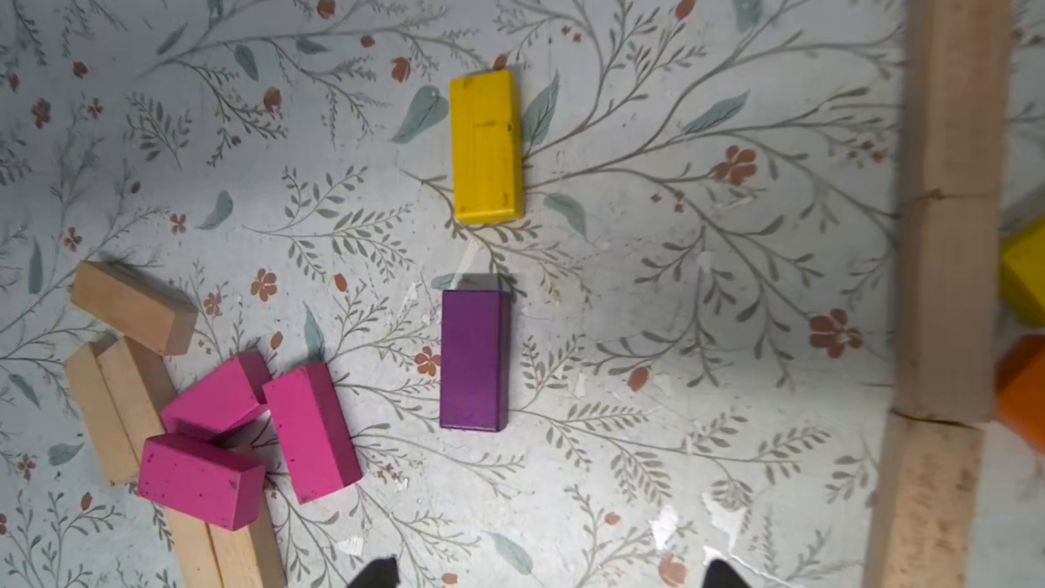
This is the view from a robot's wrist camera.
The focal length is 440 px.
**Question:** What's the minimum gripper opening that fits around the yellow block @ (486,94)? Roughly is fine.
**Answer:** approximately 0.03 m

**Question:** How far apart, point to point, are the slanted block @ (308,417) and the yellow block @ (486,94)? Roughly is fine.
**Answer:** approximately 0.17 m

**Question:** For my lab report, what is the width of the purple block @ (473,312)? Roughly is fine.
**Answer:** approximately 0.03 m

**Question:** Checking: how far is the slanted block @ (308,417) from my camera right now? Roughly is fine.
**Answer:** approximately 0.22 m

**Question:** Find the depth of the purple block @ (473,312). Roughly is fine.
**Answer:** approximately 0.20 m

